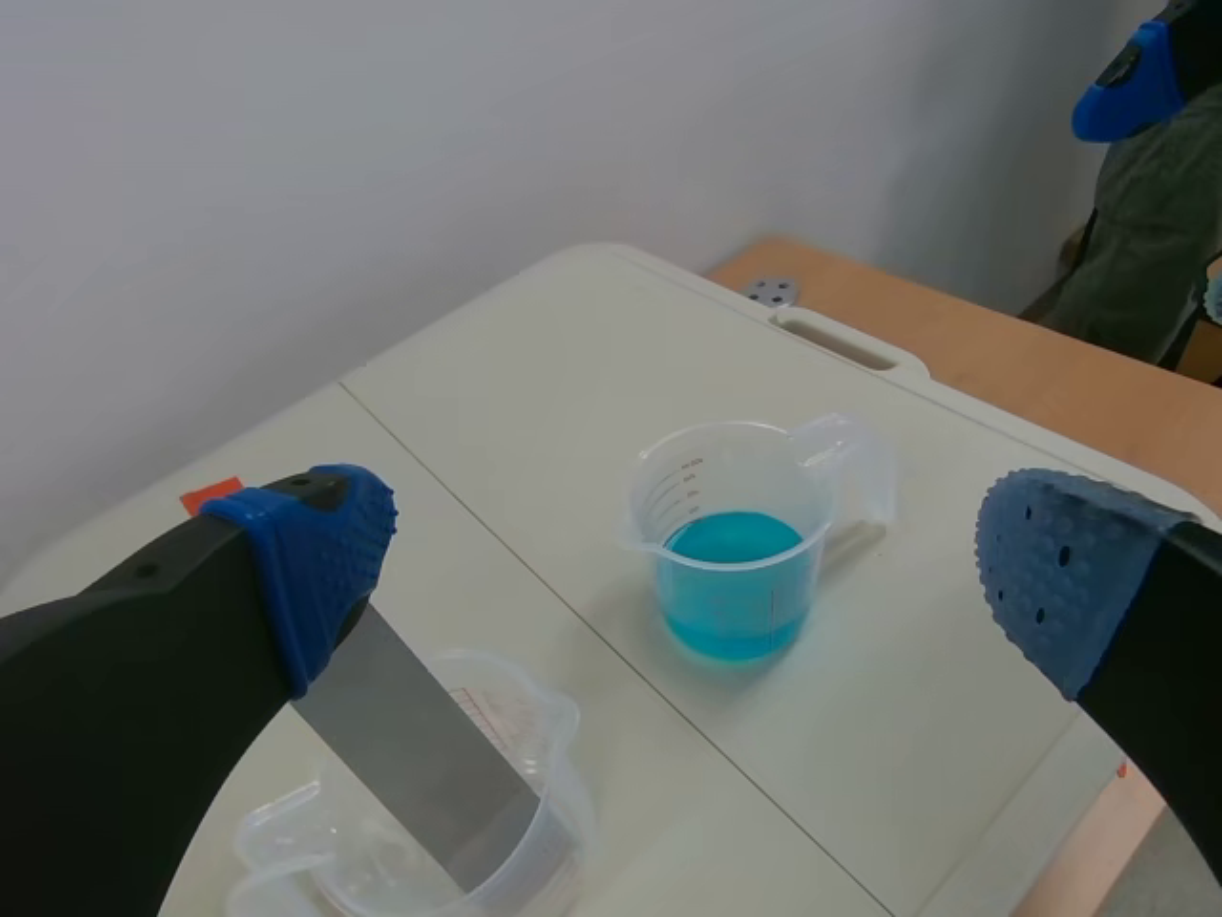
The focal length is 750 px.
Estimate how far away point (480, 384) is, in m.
0.567
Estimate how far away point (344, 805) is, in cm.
27.9
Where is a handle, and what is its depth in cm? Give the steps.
Position in the image: (837, 444)
Edges: (838, 480), (881, 439)
Size in the image = √((881 - 838)² + (480 - 439)²) = 59 px
Physical size ≈ 3.0 cm
Distance from the camera = focal length × physical size / size in the image = 750 × 3.0 / 59 = 38.1 cm
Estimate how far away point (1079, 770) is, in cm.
30.6
